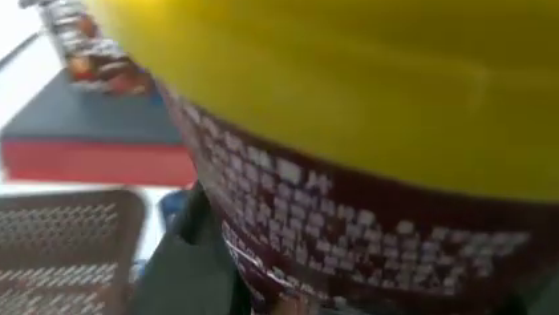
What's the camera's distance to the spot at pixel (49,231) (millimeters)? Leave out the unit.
451

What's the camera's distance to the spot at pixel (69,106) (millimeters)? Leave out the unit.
446

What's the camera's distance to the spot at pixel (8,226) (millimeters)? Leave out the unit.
452

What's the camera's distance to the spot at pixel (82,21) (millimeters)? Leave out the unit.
431

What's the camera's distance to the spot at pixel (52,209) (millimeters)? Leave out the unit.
444

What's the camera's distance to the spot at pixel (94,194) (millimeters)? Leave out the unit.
435

